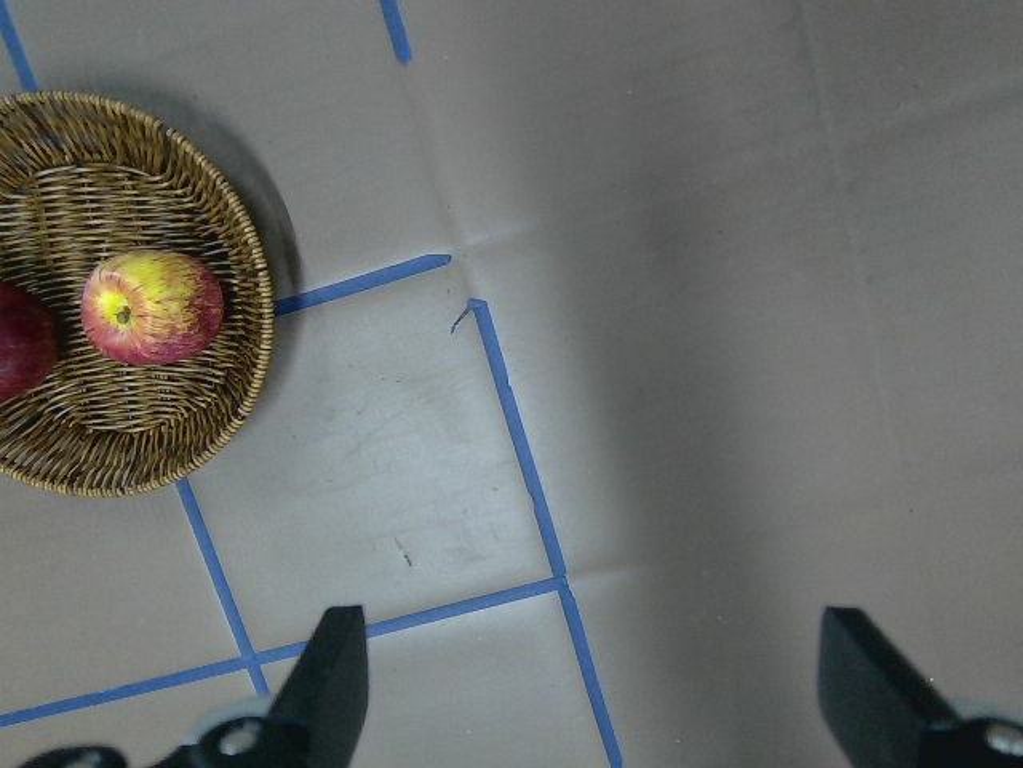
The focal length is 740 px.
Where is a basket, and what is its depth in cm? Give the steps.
Position in the image: (101, 183)
Edge pixels: (136, 109), (136, 492)
Size in the image = 492 - 109 = 383 px
True size ≈ 24.0 cm
Distance = focal length · true size / size in the image = 740 · 24.0 / 383 = 46.4 cm
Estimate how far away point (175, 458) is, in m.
0.492
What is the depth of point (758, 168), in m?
0.464
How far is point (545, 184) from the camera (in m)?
0.473
